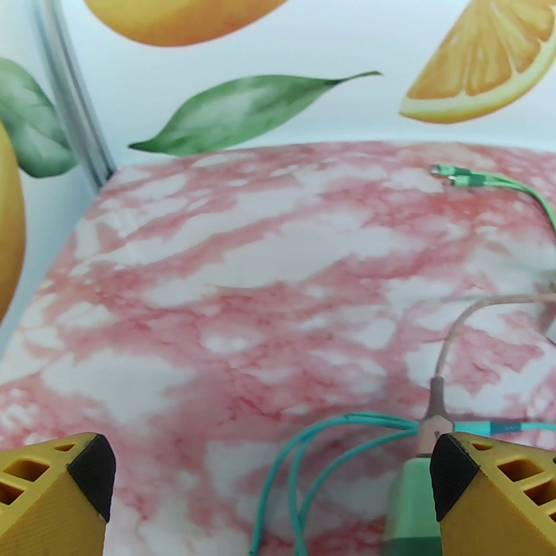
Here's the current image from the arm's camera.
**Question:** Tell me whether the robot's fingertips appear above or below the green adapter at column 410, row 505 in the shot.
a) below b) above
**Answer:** b

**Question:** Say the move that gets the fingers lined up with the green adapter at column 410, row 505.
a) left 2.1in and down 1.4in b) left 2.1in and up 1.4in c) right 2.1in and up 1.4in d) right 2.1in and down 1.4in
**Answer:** d

